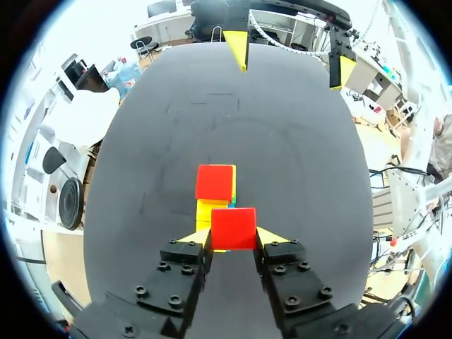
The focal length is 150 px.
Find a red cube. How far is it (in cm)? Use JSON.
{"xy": [233, 229], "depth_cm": 9.8}
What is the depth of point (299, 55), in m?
0.42
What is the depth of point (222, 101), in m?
0.31
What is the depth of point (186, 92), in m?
0.32
